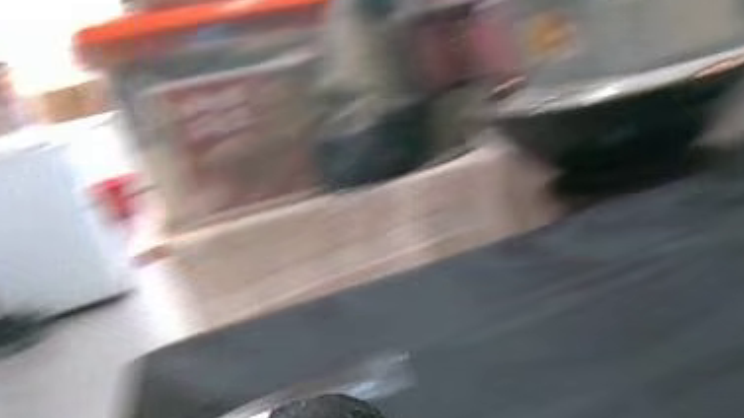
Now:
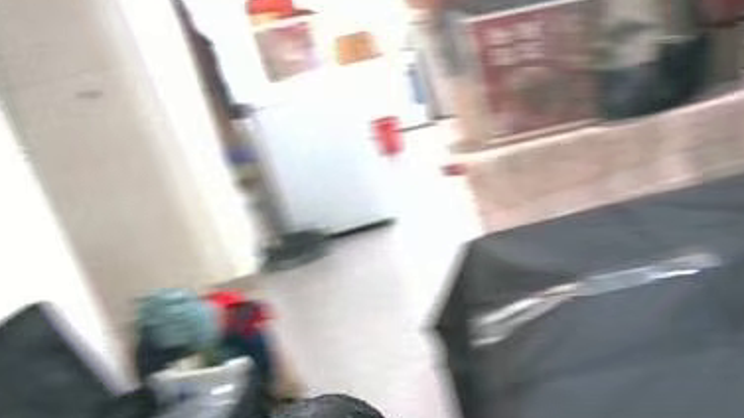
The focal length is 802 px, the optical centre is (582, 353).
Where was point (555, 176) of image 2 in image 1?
[278, 253]
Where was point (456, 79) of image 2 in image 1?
[153, 153]
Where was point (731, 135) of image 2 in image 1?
[463, 201]
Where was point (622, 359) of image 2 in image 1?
out of view
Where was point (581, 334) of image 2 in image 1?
out of view
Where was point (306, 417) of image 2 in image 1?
on the gripper
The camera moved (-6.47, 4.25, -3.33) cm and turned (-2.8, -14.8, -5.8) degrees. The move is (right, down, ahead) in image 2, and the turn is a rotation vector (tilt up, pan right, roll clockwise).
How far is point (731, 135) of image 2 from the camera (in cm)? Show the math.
Same point in image 1: (463, 201)
Lens distortion: small
Corrected for the turn = (463, 201) rotated by (2.8, 14.8, 5.8) degrees = (689, 159)
Shift in x = 689 - 731 = -42 px
Pixels from centre = 689 - 582 = 107 px
Depth = (focal length × move right - pixels from centre × move ahead) / shift = (802 × (-6.47) - 107 × (-3.33)) / (-42) = (-5188.94 - (-356.31)) / (-42) = -4832.63 / (-42) = 115.1 cm
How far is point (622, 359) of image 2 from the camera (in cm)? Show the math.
Same point in image 1: out of view, so can't triangulate
Estimated depth ≈ 43.8 cm
